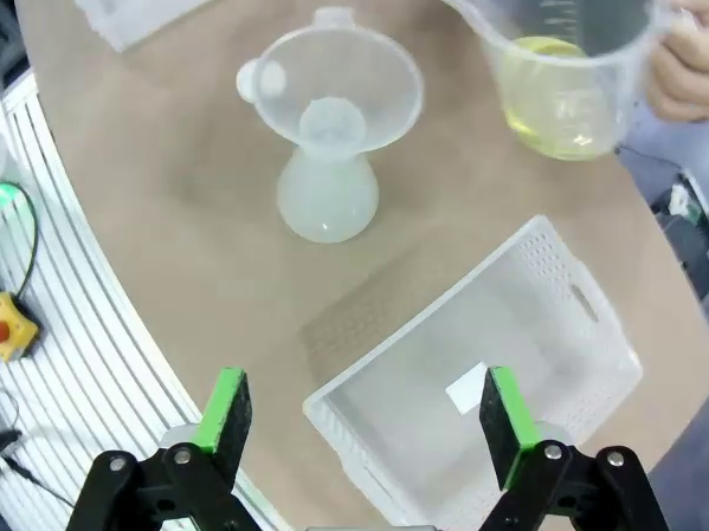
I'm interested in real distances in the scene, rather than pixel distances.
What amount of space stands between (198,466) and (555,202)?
491 millimetres

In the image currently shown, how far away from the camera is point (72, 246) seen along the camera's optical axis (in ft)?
1.817

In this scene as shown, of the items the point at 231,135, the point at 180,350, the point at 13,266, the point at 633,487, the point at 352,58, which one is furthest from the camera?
the point at 13,266

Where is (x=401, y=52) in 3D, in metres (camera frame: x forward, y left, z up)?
(0.241, -0.029, 0.132)

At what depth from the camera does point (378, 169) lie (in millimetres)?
457

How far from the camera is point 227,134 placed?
44.8cm

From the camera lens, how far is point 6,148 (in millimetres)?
545

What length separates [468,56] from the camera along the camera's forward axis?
49.0 cm

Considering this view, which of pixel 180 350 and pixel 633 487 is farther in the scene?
pixel 180 350

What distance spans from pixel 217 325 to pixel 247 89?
263 millimetres

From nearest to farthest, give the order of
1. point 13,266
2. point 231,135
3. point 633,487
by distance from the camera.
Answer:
point 633,487, point 231,135, point 13,266

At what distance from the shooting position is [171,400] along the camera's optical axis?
0.534m

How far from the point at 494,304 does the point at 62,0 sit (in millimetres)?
761

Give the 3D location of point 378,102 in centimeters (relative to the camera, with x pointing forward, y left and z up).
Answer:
(27.0, -1.6, 10.8)

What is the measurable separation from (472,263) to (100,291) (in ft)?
1.676

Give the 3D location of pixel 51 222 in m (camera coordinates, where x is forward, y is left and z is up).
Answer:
(0.555, 0.479, 0.068)

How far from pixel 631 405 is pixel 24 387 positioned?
0.878 metres

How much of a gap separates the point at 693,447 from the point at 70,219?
199.4 centimetres

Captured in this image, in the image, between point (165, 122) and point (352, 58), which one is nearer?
point (352, 58)

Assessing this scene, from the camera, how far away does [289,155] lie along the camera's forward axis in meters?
0.450

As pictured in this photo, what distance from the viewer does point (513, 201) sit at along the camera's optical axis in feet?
1.530

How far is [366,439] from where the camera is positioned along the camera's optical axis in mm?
415

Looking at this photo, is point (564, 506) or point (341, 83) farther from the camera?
point (341, 83)
